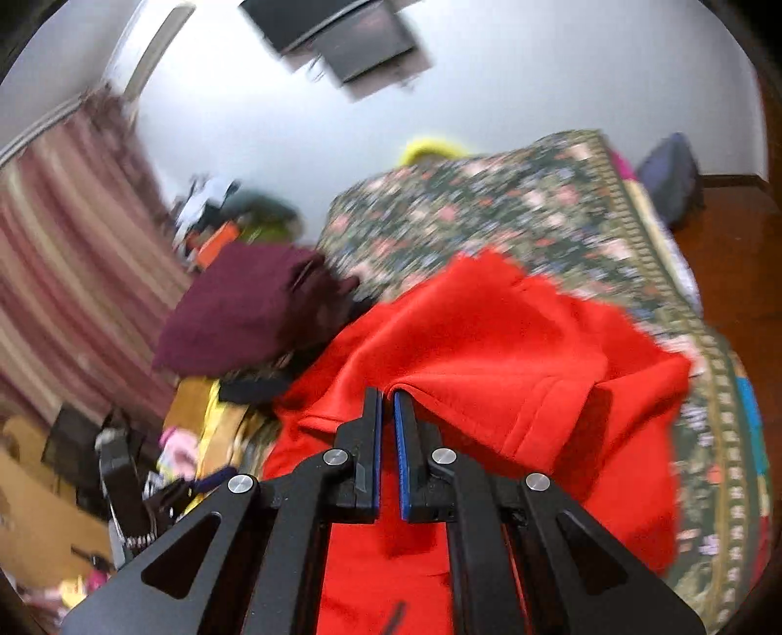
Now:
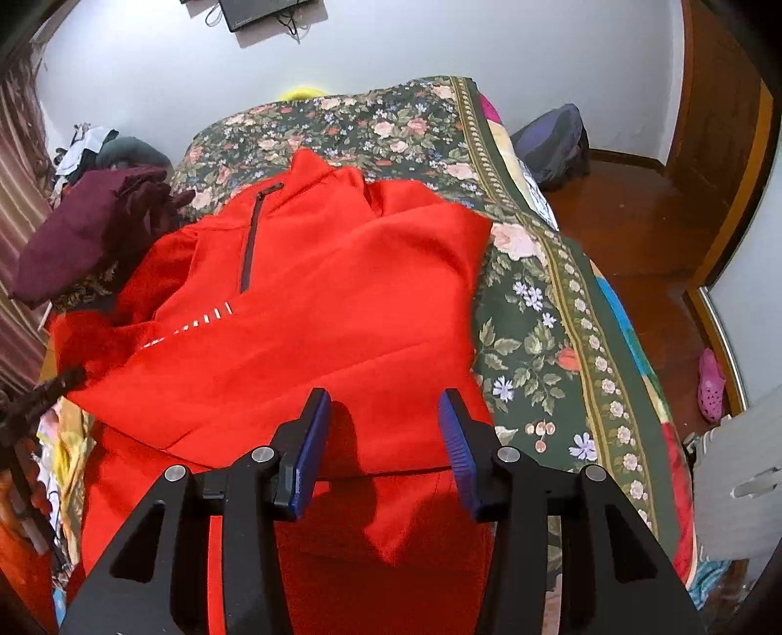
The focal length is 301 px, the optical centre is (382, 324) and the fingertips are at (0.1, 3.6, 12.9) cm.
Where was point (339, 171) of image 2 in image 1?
[534, 279]
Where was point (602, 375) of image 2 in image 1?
[734, 483]
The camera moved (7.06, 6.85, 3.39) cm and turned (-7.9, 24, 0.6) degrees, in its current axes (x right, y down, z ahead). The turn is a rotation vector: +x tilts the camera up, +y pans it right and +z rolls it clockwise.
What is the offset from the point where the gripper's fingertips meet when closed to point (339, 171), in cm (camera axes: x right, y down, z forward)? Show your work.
In image 1: (534, 279)
Lens distortion: too large to triangulate
Depth by eye ~ 26.2 cm
Right of the camera ~ -4.1 cm
Down from the camera ~ -14.7 cm
Offset = (right, down, depth) - fingertips = (-4.1, -14.7, 26.2) - (0.1, 3.6, 12.9) = (-4.2, -18.3, 13.3) cm
Between the fingers? no
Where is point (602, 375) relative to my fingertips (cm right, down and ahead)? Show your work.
In image 1: (734, 483)
Lens distortion: too large to triangulate
Depth by eye ~ 15.8 cm
Right of the camera ~ 14.6 cm
Down from the camera ~ 3.4 cm
Offset = (right, down, depth) - fingertips = (14.6, 3.4, 15.8) - (0.1, 3.6, 12.9) = (14.5, -0.2, 2.9) cm
Between the fingers? no
